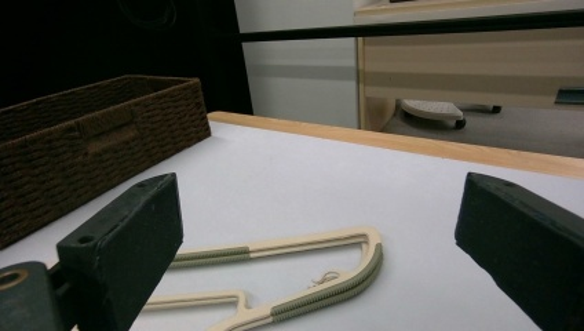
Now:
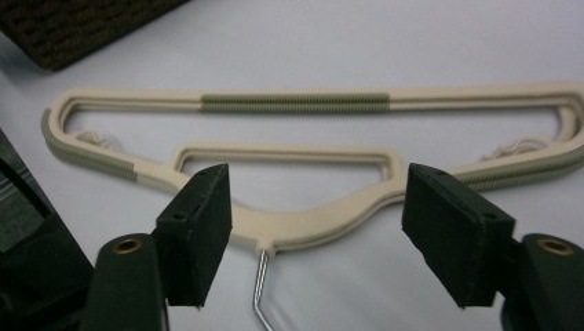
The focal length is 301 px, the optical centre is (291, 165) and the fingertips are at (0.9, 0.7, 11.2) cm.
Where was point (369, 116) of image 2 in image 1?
[238, 264]
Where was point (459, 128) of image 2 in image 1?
[295, 267]
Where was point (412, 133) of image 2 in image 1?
[263, 274]
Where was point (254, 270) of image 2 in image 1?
out of view
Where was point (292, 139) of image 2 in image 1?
[176, 290]
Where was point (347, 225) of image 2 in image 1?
out of view
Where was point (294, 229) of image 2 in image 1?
out of view
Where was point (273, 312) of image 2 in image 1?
out of view
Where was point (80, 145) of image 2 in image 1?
out of view
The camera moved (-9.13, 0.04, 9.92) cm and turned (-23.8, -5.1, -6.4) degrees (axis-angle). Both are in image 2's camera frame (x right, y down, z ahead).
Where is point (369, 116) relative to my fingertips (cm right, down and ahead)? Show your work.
In image 1: (238, 264)
Lens distortion: small
Corrected for the turn = (238, 264) rotated by (23.8, 5.1, 6.4) degrees = (264, 131)
Disparity in x = 264 - 369 = -105 px
Pixels from centre = 264 - 291 = -27 px
Depth = (focal length * move right - pixels from centre * move ahead) / disparity = (301 * (-9.13) - (-27) * 9.92) / (-105) = (-2748.13 - (-267.84)) / (-105) = -2480.29 / (-105) = 23.6 cm
Right of the camera = (x - centre x) * depth / focal length = (369 - 291) * 23.6 / 301 = 6.1 cm
Down from the camera = (y - centre y) * depth / focal length = (116 - 165) * 23.6 / 301 = -3.8 cm
Offset = (right, down, depth) - fingertips = (6.1, -3.8, 23.6) - (0.9, 0.7, 11.2) = (5.2, -4.5, 12.4) cm
Is that point where the fingertips would close? no
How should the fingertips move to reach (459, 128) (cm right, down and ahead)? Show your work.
In image 1: (295, 267)
Lens distortion: small
Corrected for the turn = (295, 267) rotated by (23.8, 5.1, 6.4) degrees = (317, 140)
Disparity in x = 317 - 459 = -142 px
Pixels from centre = 317 - 291 = 26 px
Depth = (focal length * move right - pixels from centre * move ahead) / disparity = (301 * (-9.13) - 26 * 9.92) / (-142) = (-2748.13 - 257.92) / (-142) = -3006.05 / (-142) = 21.2 cm
Right of the camera = (x - centre x) * depth / focal length = (459 - 291) * 21.2 / 301 = 11.8 cm
Down from the camera = (y - centre y) * depth / focal length = (128 - 165) * 21.2 / 301 = -2.6 cm
Offset = (right, down, depth) - fingertips = (11.8, -2.6, 21.2) - (0.9, 0.7, 11.2) = (10.9, -3.3, 10.0) cm
Is that point where the fingertips would close? no
